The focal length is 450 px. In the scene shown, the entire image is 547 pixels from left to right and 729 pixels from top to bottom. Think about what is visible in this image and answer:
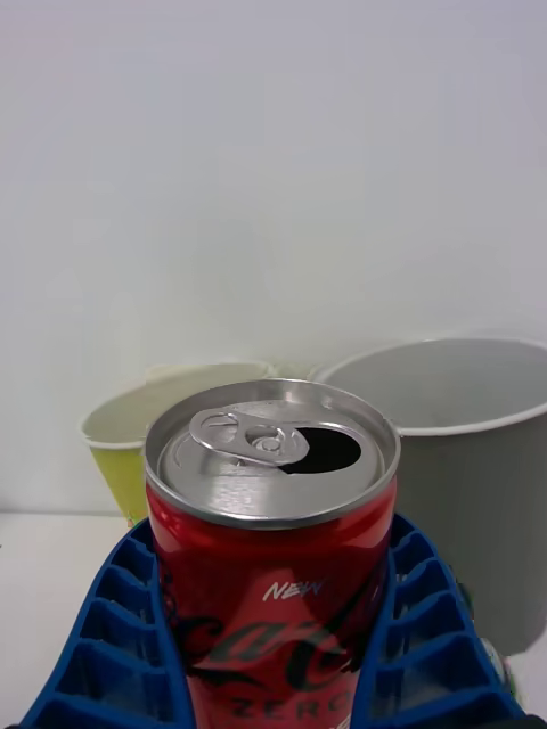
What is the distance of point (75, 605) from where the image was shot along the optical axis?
516 millimetres

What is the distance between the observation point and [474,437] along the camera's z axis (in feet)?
0.943

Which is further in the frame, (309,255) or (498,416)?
(309,255)

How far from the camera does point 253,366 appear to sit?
0.507 m

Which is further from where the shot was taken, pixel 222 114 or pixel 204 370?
pixel 204 370

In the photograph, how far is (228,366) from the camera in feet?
1.691

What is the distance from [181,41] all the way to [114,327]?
313mm

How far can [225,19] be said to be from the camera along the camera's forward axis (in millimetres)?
412

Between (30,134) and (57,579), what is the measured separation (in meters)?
0.535

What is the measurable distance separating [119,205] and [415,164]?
1.027 ft

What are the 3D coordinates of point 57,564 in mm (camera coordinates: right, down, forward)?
(-288, 268, 596)

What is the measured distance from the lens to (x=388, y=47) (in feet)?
1.304

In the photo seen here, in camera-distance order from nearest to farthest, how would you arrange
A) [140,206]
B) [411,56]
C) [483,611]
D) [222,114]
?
[483,611], [411,56], [222,114], [140,206]

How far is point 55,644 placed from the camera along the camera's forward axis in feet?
1.543

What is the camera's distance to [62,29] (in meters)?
0.441

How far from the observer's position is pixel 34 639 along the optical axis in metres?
0.480

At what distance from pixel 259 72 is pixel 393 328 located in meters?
0.284

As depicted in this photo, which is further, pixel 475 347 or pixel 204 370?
pixel 204 370

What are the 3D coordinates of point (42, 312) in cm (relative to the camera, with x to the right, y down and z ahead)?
(-29.1, -6.7, 56.5)

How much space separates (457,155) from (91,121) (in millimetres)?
371

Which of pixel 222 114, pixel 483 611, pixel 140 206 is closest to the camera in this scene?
pixel 483 611

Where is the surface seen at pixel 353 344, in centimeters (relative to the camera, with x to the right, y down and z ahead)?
(9.0, -2.3, 49.1)

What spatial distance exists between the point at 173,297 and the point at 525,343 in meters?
0.367
